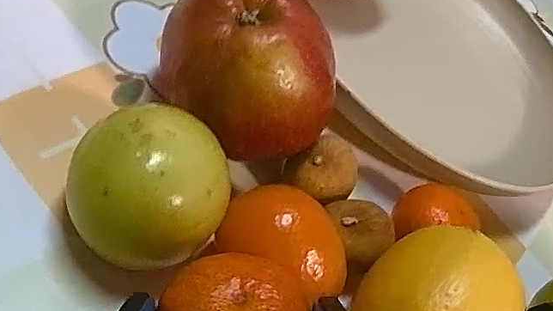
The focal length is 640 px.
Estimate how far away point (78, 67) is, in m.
0.229
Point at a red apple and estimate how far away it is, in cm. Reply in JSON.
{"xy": [245, 44], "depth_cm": 18.9}
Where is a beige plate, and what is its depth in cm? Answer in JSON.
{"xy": [450, 76], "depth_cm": 32.0}
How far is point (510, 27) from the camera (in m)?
0.361
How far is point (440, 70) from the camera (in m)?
0.317
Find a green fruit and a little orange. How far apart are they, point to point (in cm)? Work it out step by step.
Green fruit: pixel (149, 187), depth ~ 16.8 cm
Little orange: pixel (278, 222), depth ~ 18.2 cm
Offset across the image ~ 3.7 cm
Depth offset = 18.2 - 16.8 = 1.4 cm
Distance = sqrt(offset across the image**2 + depth offset**2) = sqrt(3.7**2 + 1.4**2) = 4.0 cm
